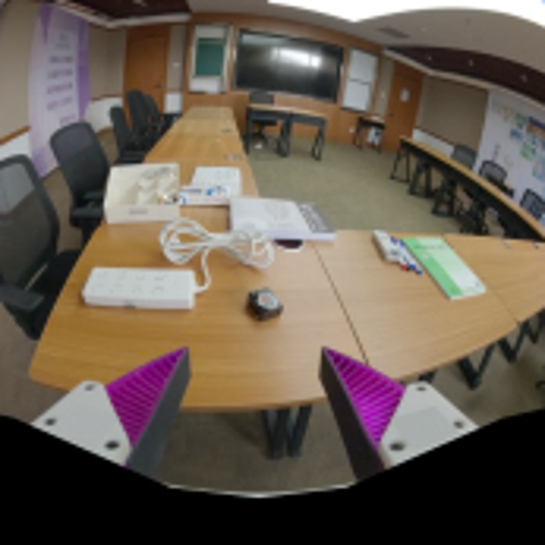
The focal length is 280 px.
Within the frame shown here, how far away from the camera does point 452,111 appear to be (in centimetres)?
457.7

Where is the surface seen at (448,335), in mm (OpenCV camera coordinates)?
(398, 151, 516)

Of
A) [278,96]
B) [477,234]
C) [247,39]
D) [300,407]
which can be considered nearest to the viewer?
[300,407]

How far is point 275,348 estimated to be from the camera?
455 millimetres

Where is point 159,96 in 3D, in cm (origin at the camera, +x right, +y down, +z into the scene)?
(-231.1, -358.3, 445.0)

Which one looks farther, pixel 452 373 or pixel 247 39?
pixel 247 39

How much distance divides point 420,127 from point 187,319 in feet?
25.77

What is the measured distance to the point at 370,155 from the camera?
207.19 inches

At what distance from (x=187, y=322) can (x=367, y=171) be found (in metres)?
4.45

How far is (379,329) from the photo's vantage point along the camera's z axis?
51.6 centimetres

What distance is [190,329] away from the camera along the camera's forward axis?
17.96 inches

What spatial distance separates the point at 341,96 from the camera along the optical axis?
5104mm

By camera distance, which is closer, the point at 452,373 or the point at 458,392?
the point at 458,392

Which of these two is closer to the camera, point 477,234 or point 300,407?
point 300,407

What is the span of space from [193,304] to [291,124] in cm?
390.0

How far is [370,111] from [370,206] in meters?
4.10

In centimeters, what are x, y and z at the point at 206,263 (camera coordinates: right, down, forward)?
(-14.6, -2.0, 60.0)

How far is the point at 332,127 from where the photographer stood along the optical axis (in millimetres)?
5568

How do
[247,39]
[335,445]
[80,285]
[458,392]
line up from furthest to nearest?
[247,39] > [458,392] > [335,445] > [80,285]

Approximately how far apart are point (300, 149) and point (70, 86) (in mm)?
4133

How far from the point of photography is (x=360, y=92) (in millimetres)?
5109

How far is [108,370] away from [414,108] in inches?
310.29

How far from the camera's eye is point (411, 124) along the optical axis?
19.143 feet
